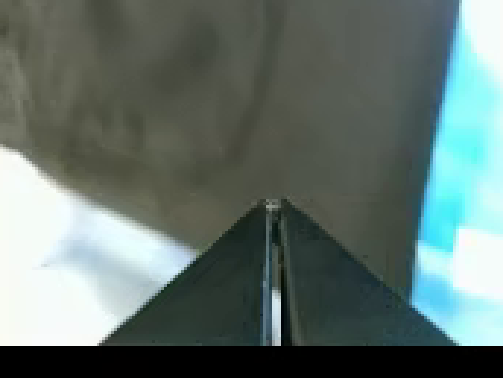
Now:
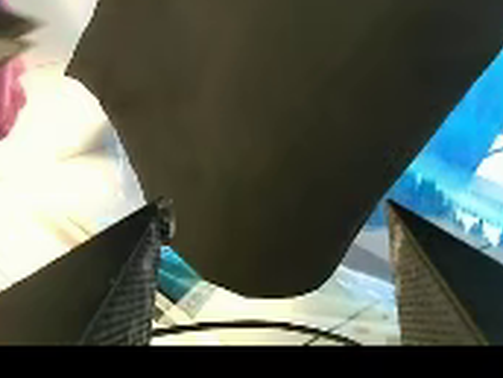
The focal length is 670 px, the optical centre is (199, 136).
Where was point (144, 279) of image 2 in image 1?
on the gripper
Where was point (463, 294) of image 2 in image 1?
on the gripper
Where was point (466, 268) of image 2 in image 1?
on the gripper
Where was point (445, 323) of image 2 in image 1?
on the gripper
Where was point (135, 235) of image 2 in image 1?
on the gripper
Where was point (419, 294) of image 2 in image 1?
on the gripper
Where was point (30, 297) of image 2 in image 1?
on the gripper
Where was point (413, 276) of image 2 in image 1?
on the gripper
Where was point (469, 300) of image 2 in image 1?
on the gripper
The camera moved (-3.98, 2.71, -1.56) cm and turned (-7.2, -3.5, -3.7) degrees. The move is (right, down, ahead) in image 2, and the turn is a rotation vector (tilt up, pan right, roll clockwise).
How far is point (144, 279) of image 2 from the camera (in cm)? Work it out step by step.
Same point in image 1: it moves with the camera, so can't triangulate
Estimated depth ≈ 14.8 cm
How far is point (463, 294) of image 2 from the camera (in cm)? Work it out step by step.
Same point in image 1: it moves with the camera, so can't triangulate
Estimated depth ≈ 11.7 cm
